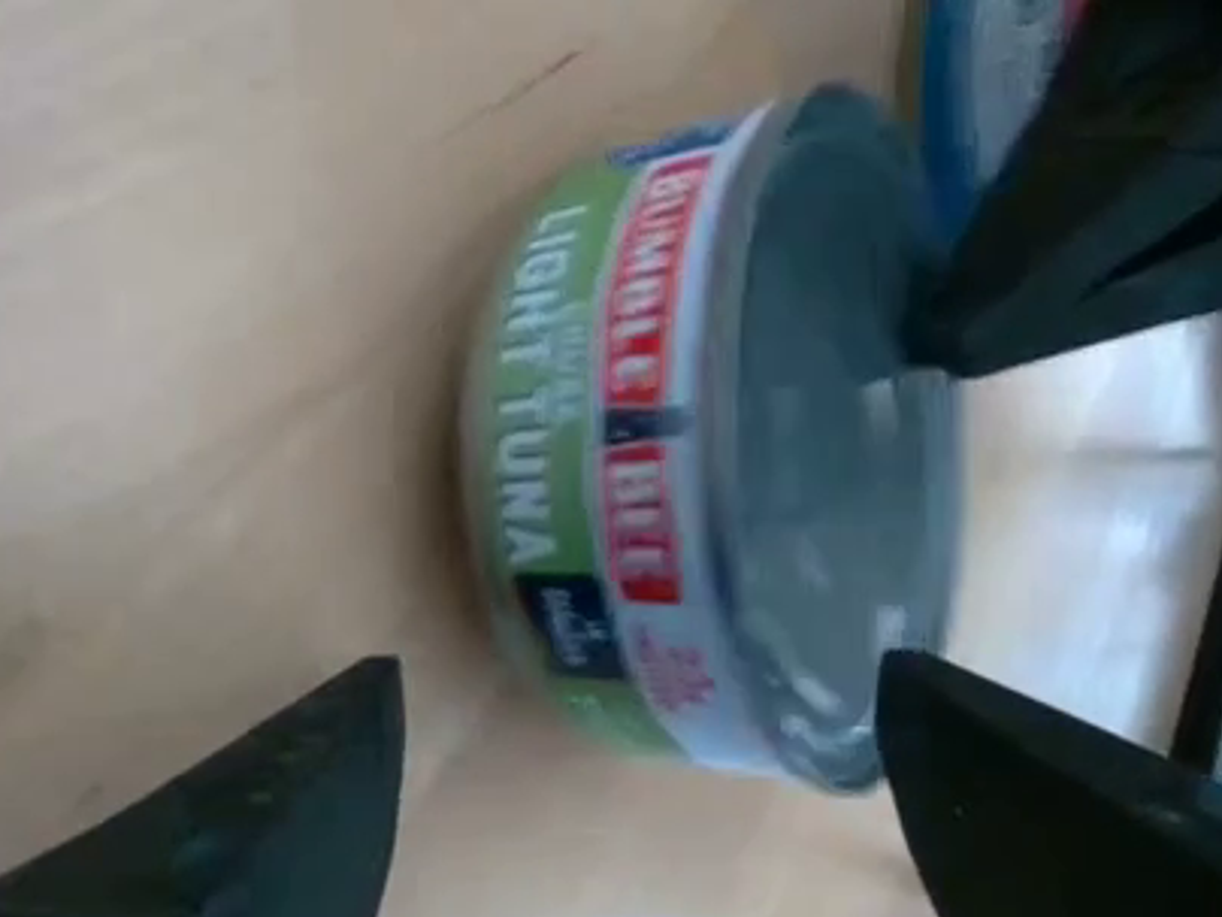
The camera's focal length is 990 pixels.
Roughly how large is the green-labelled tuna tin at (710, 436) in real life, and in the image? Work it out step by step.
True size ≈ 7.7 cm
Endpoints: (710, 125), (710, 767)
Size in the image = 767 - 125 = 642 px
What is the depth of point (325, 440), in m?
0.115
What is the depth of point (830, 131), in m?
0.122
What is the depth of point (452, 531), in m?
0.131
